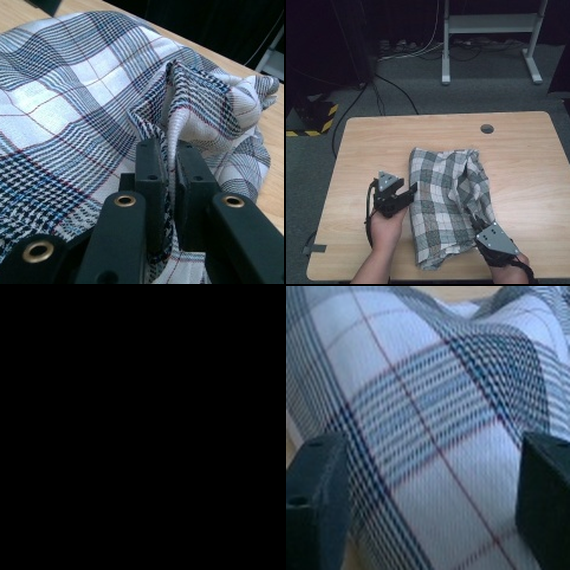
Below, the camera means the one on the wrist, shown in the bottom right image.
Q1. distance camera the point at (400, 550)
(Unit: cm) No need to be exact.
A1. About 15 cm.

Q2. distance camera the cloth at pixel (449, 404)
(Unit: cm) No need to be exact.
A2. About 16 cm.

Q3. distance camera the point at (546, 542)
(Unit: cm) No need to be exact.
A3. About 9 cm.

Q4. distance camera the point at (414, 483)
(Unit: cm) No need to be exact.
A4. About 15 cm.

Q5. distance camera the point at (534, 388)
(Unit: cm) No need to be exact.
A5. About 18 cm.

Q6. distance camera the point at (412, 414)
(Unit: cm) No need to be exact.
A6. About 16 cm.

